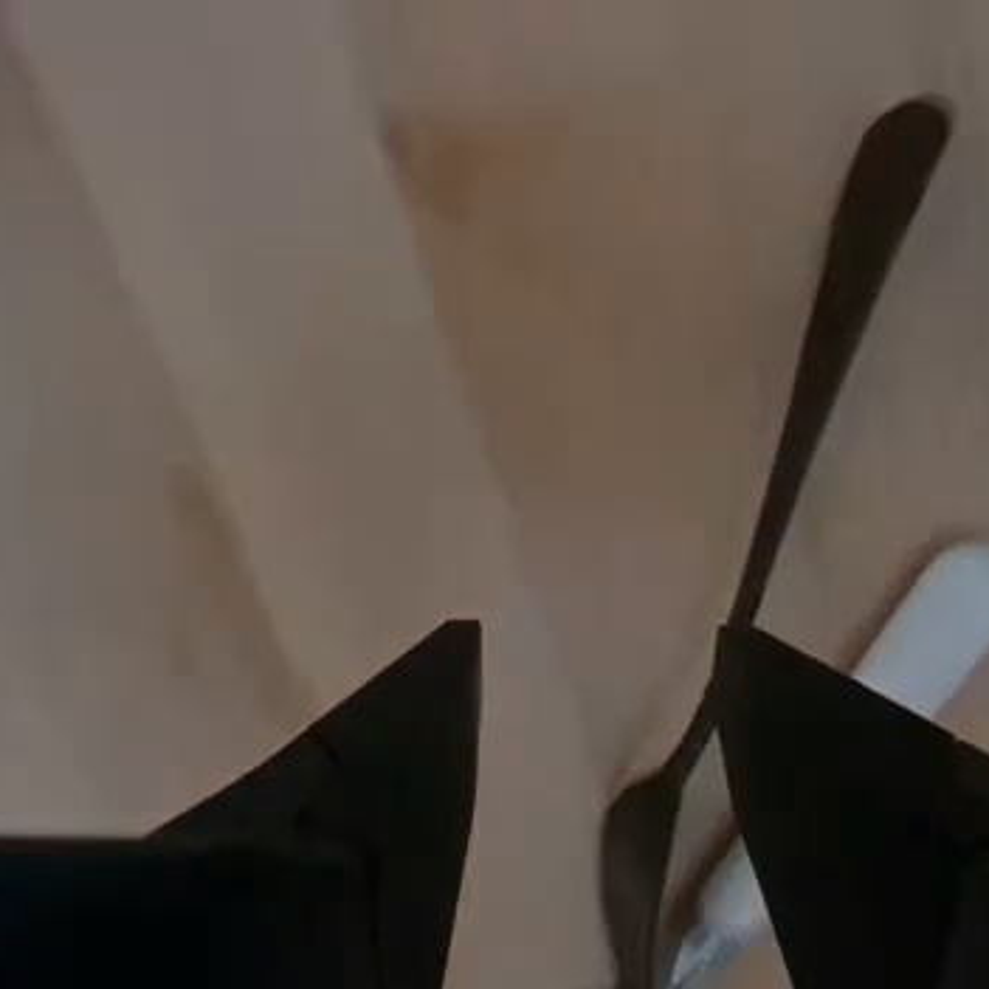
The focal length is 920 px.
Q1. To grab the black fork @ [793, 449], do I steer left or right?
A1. right

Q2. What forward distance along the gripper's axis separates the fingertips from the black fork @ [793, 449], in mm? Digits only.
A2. 55

